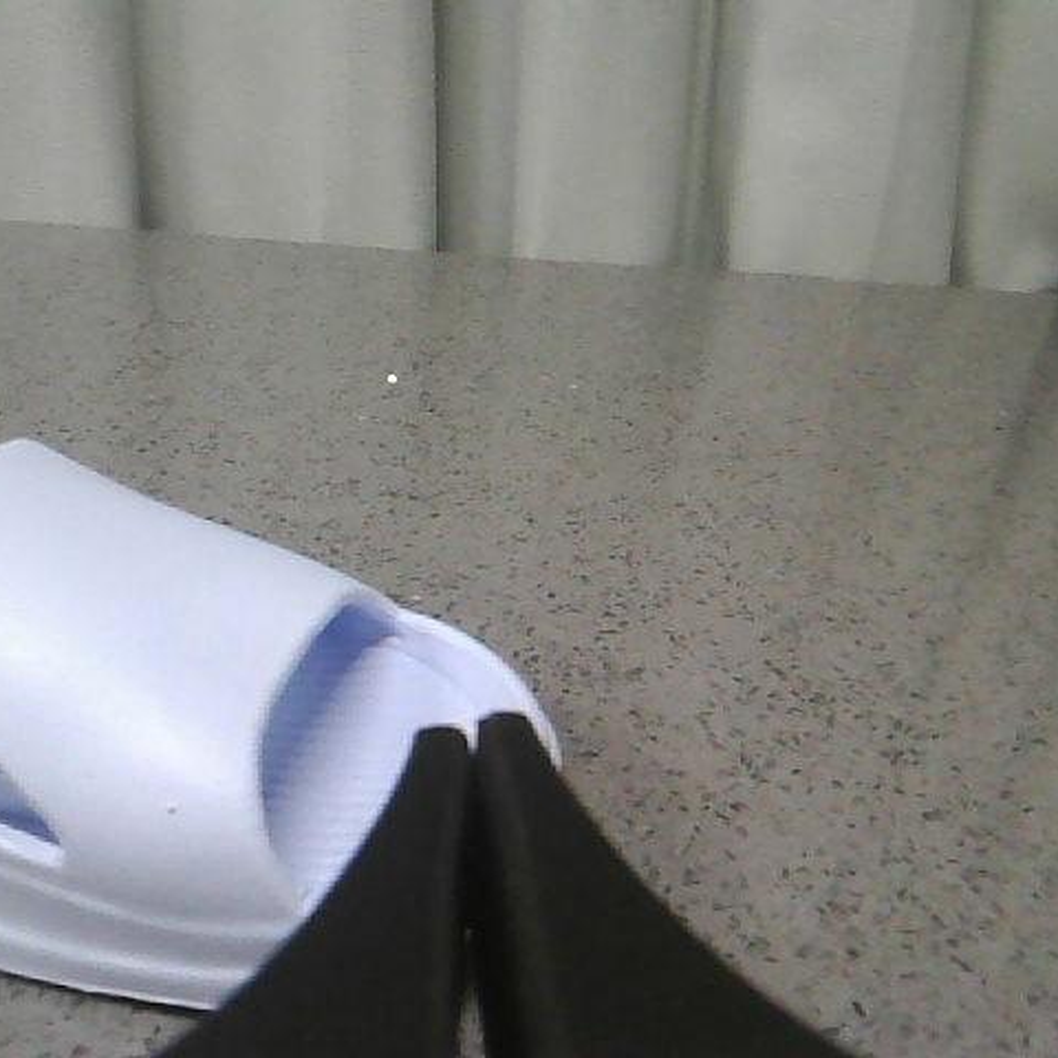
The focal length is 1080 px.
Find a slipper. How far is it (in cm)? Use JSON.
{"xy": [87, 732], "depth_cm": 16.7}
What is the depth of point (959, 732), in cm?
25.0
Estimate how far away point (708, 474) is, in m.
0.369
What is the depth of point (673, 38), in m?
0.560
